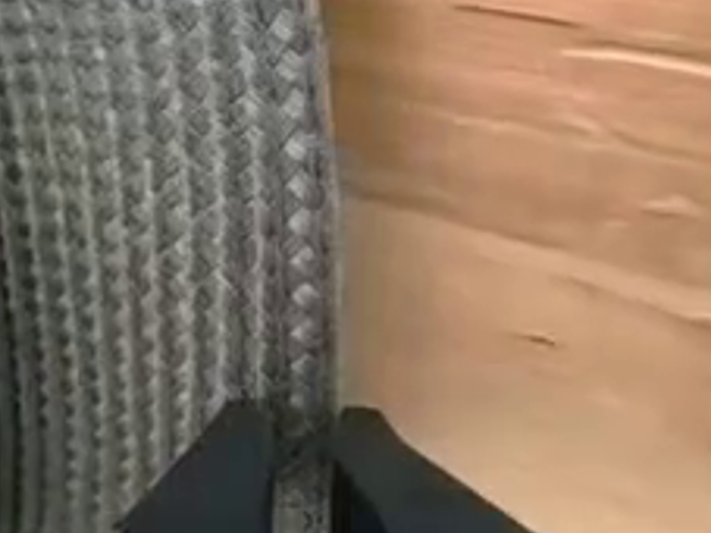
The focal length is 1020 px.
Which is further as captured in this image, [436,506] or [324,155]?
[324,155]

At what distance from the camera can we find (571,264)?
4.50 inches

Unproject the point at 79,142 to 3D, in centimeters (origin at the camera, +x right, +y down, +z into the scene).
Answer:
(-3.3, -1.5, 12.0)

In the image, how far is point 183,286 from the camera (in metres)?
0.12

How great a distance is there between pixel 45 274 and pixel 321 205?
39 millimetres

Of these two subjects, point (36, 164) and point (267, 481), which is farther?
point (36, 164)

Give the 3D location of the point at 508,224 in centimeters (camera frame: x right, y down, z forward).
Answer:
(1.6, -0.5, 11.5)

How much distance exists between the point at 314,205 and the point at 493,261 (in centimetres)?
2.1

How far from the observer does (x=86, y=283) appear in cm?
12.5

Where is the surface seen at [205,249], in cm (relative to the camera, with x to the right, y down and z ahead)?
(-1.8, -0.2, 11.7)

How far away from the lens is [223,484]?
8.2 centimetres

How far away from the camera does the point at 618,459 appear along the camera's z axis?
12.0 centimetres

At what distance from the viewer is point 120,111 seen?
11.7cm

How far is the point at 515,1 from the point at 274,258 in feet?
0.12

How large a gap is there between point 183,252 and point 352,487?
0.04 meters

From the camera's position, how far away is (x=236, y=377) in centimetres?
12.0

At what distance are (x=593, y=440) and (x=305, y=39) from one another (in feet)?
0.18

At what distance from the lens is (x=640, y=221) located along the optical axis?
0.361 ft

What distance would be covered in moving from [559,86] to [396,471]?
0.04 m

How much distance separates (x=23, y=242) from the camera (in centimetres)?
12.7

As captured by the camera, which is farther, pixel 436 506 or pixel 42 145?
pixel 42 145
